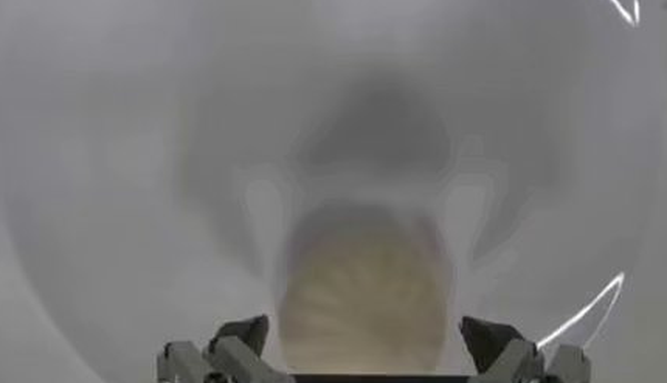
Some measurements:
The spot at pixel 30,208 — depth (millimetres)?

248 millimetres

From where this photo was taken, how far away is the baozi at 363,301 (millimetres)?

261 millimetres

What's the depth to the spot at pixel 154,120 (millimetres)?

251 millimetres

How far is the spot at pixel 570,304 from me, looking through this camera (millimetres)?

267 millimetres

